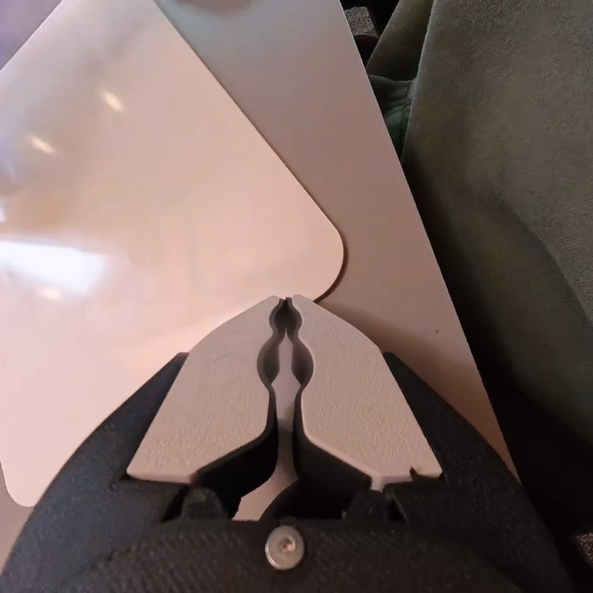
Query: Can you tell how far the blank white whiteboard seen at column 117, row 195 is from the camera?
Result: 20.2 cm.
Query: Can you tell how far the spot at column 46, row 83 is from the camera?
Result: 25.5 cm.
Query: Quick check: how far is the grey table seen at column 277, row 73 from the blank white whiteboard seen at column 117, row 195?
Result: 11.6 cm.
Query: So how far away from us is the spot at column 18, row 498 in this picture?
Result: 17.0 cm.
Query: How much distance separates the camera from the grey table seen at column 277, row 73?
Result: 18.5 cm.
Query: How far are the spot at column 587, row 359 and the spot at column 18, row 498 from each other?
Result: 26.8 cm.
